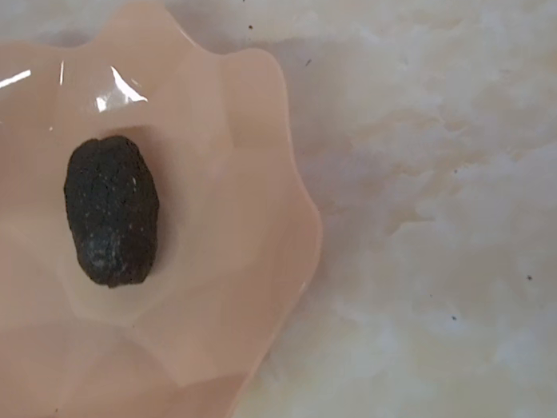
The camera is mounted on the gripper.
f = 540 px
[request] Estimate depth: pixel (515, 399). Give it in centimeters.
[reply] 27 cm.
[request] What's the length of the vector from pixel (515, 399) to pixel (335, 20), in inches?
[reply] 9 in.
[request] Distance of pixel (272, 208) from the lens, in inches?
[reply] 11 in.
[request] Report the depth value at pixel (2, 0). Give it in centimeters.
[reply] 43 cm.
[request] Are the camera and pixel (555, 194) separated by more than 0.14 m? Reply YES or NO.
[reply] YES.
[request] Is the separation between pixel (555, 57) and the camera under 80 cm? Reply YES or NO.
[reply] YES.
